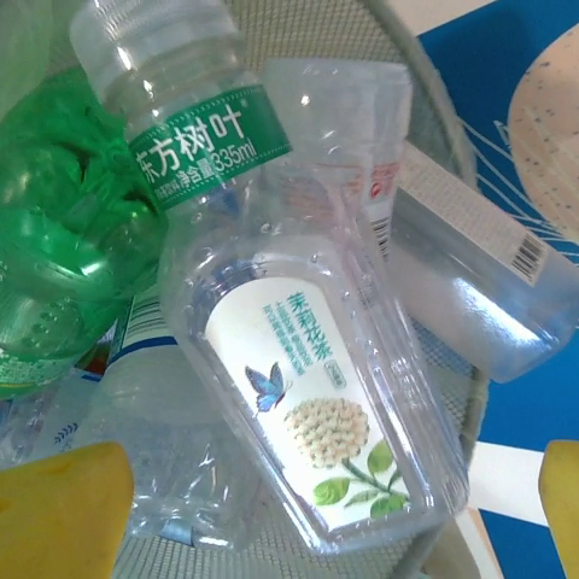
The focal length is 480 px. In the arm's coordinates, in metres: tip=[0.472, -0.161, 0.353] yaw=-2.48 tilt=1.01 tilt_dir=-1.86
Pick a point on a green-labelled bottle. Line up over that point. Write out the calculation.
Green-labelled bottle: at (187, 127)
Spot straight below the gripper: (120, 415)
Gap right in the image ≈ -0.011 m, after correcting for the viewing angle (in raw pixels, the point is right of the landing spot)
Gap up in the image ≈ 0.075 m
Image right, in the arm's axes = (cos(yaw), sin(yaw)) = (cos(-2.48), sin(-2.48)) = (-0.789, -0.614)
Image up, in the arm's axes = (-sin(yaw), cos(yaw)) = (0.614, -0.789)
Move = gap right × image right + gap up × image up = -0.011 × (-0.789, -0.614) + 0.075 × (0.614, -0.789) = (0.055, -0.052) m
New position = tip + move = (0.472, -0.161) + (0.055, -0.052) = (0.527, -0.213) m
Length of the move = √(0.055² + (-0.052)²) = 0.076 m
Lined up before the move (within 0.02 m)? 0.076 ≥ 0.02, so no
